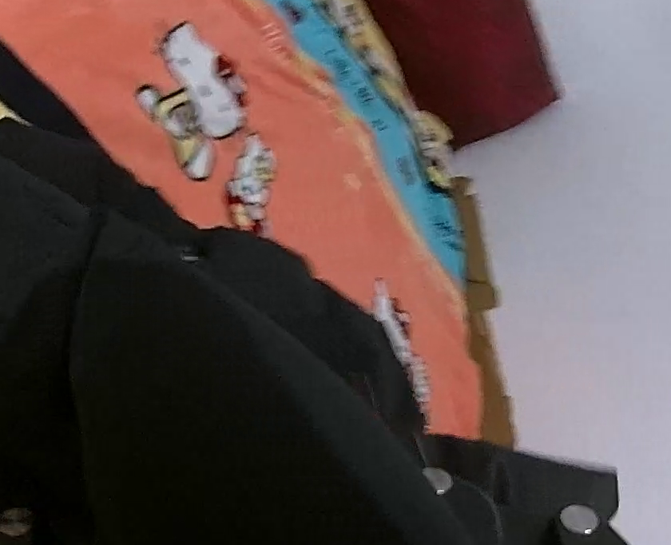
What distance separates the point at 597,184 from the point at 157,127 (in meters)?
1.392

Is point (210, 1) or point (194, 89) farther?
point (210, 1)

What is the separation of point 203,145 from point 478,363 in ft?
3.145

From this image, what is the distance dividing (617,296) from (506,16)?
916 mm

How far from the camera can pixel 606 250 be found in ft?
4.035

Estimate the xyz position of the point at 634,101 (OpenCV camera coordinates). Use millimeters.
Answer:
(1088, -599, 1452)

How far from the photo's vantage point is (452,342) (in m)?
1.127

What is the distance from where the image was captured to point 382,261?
2.988 feet

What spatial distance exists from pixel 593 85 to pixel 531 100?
0.281m

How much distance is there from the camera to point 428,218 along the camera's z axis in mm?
1307

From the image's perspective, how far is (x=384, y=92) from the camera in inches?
47.99

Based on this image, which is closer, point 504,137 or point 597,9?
point 597,9

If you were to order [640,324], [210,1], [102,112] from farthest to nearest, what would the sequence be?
[640,324], [210,1], [102,112]

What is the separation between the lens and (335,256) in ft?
2.326

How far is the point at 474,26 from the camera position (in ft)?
4.491

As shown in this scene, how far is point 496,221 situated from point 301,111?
94.6 centimetres

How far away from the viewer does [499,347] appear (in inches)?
48.88

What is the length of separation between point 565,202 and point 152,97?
1.335 meters

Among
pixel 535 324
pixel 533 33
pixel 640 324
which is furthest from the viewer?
pixel 533 33

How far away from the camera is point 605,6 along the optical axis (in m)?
1.341

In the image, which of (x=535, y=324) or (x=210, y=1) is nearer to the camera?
(x=210, y=1)

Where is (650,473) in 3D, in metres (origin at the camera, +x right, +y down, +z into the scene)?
(0.696, 0.437, 0.848)

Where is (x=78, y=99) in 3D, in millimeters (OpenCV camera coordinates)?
(-182, -124, 301)
